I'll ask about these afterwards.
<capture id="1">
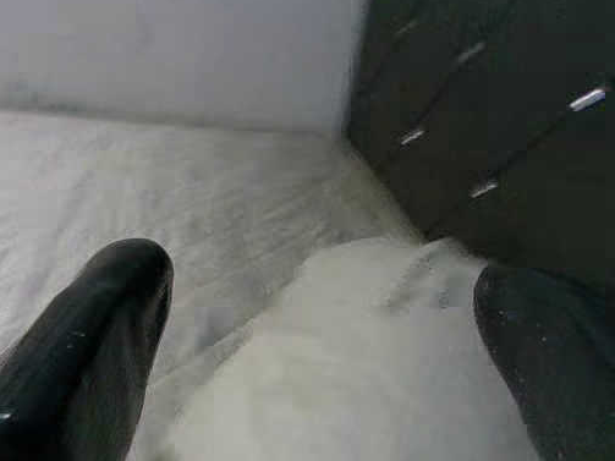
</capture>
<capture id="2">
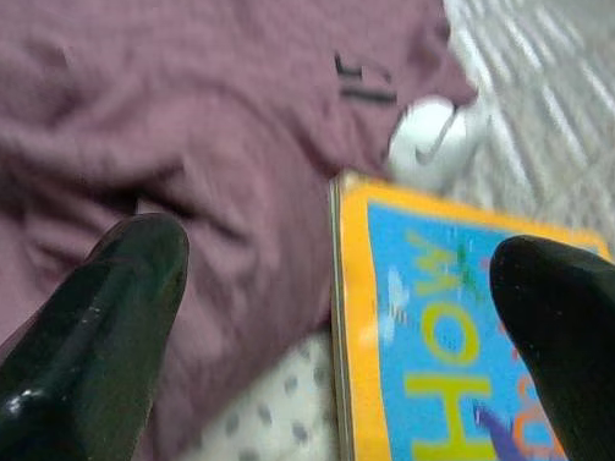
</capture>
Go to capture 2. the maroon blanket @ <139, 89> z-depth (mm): 185
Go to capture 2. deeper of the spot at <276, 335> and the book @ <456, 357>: book @ <456, 357>
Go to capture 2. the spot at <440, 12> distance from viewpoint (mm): 419
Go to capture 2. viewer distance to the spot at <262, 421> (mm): 190
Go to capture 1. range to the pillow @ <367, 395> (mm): 381
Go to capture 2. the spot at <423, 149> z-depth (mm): 262
